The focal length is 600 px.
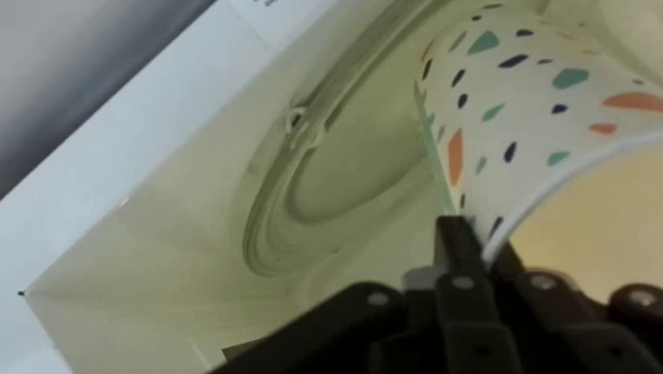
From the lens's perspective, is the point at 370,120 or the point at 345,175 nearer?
the point at 370,120

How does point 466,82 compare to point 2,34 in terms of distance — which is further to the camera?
point 466,82

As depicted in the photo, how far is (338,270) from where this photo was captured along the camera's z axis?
1.608ft

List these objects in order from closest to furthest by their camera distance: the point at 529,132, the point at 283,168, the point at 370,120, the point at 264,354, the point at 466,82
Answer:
the point at 264,354, the point at 529,132, the point at 466,82, the point at 283,168, the point at 370,120

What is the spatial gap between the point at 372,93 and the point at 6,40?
0.137 m

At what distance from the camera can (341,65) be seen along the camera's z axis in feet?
0.726

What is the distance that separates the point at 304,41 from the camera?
0.196 meters

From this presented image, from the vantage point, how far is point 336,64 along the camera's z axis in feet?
0.720

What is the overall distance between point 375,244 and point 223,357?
22.8cm

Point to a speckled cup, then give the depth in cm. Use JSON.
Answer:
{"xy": [556, 105], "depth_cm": 16.0}

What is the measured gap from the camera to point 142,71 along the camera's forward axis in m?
0.200

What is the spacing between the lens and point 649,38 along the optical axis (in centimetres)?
40.4

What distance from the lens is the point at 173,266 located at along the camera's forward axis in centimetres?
26.0

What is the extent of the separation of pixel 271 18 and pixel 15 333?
0.421 ft

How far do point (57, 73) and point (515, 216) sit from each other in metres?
0.152

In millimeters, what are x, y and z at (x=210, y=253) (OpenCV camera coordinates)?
(-56, 31, 281)

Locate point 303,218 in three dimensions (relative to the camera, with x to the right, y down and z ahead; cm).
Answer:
(-1.5, 1.7, 32.8)

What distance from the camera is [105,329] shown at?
219 millimetres
